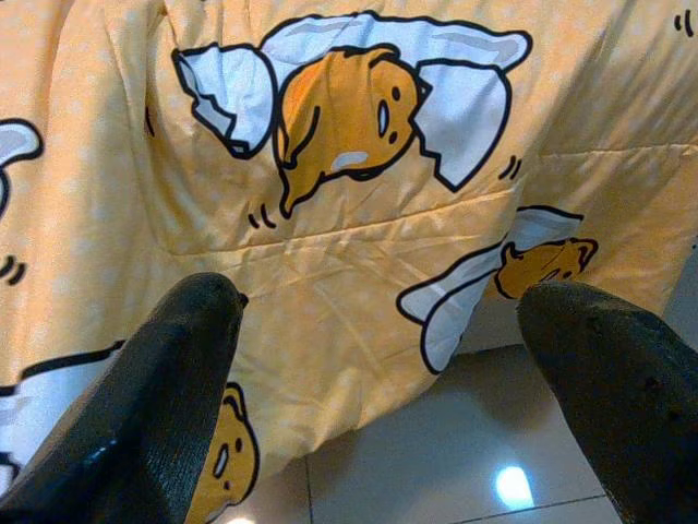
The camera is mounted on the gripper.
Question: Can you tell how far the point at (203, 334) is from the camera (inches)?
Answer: 3.1

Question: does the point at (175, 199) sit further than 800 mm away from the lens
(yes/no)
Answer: no

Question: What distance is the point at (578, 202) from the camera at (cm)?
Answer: 46.4

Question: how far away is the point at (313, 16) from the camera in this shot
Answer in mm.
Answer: 403

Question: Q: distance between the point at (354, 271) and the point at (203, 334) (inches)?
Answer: 13.5

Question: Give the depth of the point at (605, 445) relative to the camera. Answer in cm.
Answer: 7.7

